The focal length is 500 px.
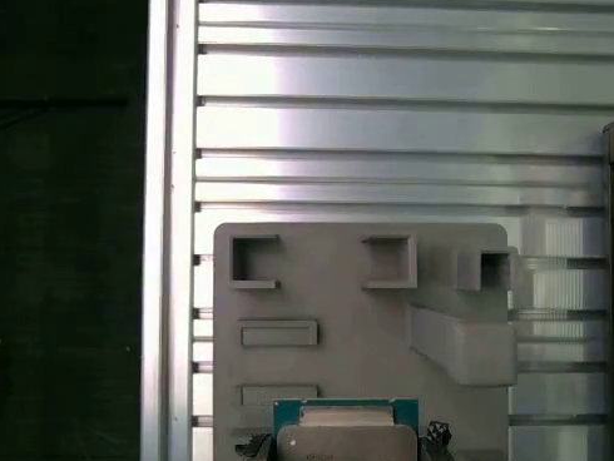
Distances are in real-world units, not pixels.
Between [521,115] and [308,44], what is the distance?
172mm

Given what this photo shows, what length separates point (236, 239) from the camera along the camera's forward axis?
0.336m

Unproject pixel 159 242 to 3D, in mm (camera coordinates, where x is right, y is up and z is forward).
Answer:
(-109, -9, 370)

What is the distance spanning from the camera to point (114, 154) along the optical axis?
1.226 meters

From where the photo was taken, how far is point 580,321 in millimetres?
370

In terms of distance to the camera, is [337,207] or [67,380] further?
[67,380]

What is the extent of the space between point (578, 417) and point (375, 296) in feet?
0.602

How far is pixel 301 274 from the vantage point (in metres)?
0.365

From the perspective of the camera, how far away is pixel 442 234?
14.52 inches

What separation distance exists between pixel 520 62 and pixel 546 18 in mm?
41

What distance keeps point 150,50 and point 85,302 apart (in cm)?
96.8

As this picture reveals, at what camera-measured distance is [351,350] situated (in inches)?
14.16

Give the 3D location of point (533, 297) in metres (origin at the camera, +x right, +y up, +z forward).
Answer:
(0.172, -0.051, 0.371)

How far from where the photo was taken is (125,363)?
3.889 feet

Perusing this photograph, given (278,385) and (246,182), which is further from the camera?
(246,182)

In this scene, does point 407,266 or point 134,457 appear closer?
point 407,266

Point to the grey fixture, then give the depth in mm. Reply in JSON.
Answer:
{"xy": [353, 303], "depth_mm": 363}

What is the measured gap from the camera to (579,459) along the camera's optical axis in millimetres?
361
